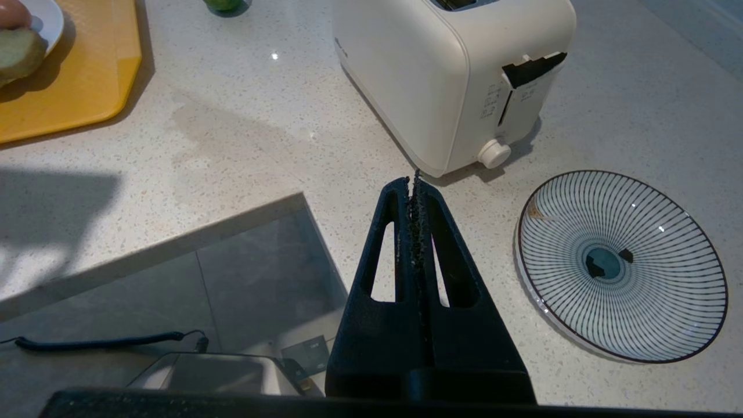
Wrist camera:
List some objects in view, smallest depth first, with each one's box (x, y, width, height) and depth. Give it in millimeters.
white toaster: [333, 0, 243, 177], 279 mm
striped round plate: [515, 171, 212, 192], 371 mm
yellow tray: [0, 0, 142, 143], 453 mm

